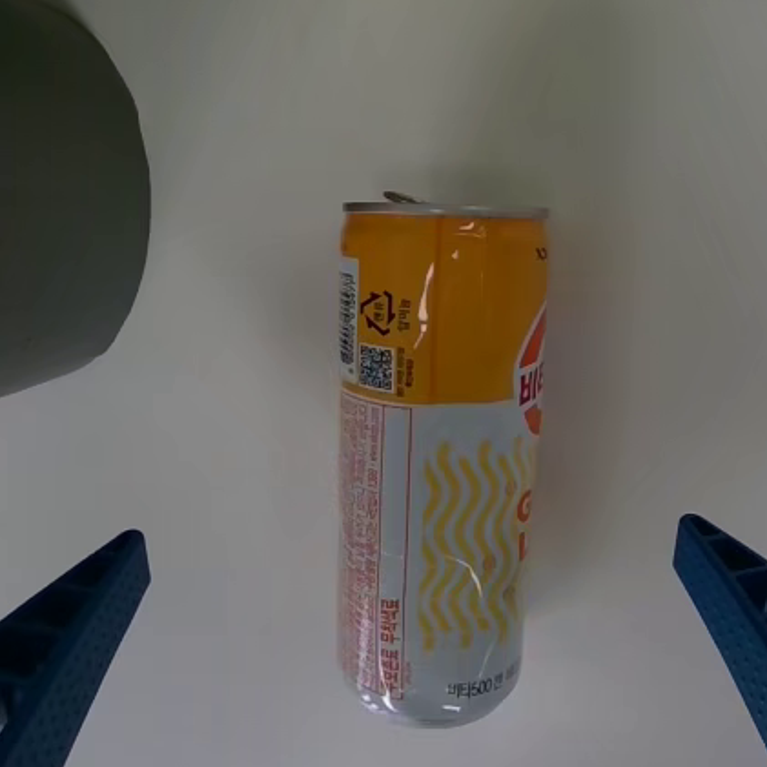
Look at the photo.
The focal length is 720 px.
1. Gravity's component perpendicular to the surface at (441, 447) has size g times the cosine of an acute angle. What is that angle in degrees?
31°
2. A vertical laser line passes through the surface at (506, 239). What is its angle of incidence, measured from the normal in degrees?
57°
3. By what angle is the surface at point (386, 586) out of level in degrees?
7°
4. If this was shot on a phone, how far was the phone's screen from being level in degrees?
32°
